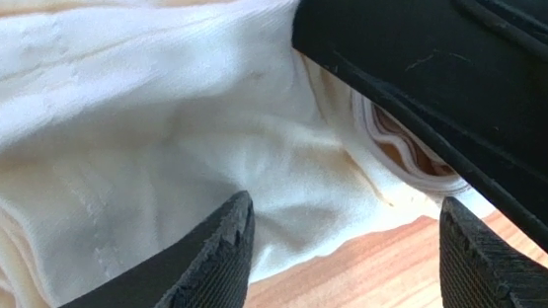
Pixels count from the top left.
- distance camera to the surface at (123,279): 10 centimetres.
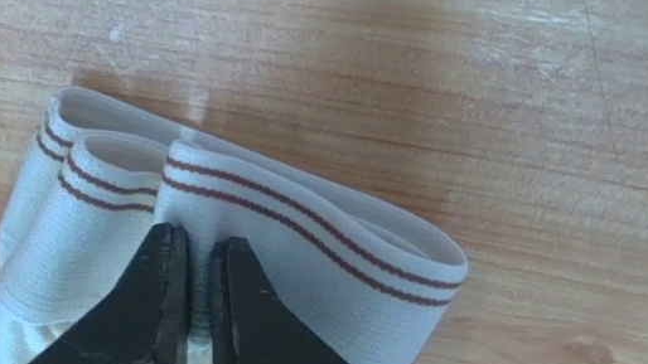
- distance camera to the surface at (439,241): 16 centimetres.
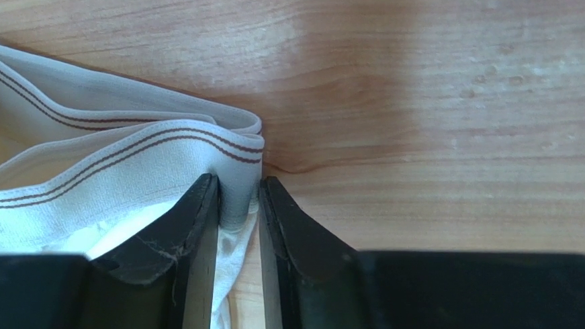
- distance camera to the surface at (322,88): 13 centimetres.
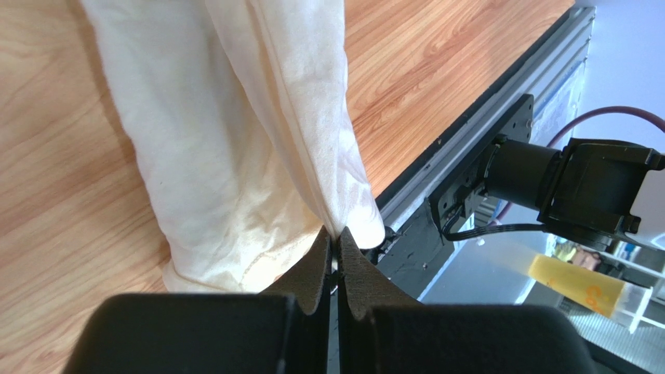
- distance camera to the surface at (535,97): 42 centimetres.
